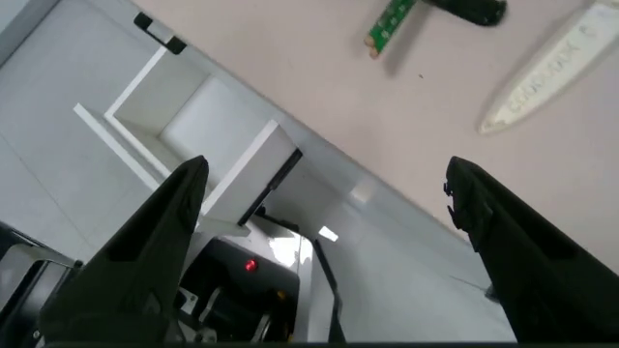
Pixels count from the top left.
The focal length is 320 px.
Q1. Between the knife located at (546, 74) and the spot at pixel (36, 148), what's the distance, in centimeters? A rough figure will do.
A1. 181 centimeters

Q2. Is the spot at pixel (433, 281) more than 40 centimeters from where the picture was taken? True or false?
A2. true

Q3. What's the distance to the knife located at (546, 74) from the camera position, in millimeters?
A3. 191 millimeters

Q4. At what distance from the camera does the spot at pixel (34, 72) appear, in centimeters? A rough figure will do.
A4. 146 centimeters

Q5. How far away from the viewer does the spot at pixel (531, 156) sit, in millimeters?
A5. 190 millimeters

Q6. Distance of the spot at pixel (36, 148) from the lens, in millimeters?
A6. 1383 millimeters

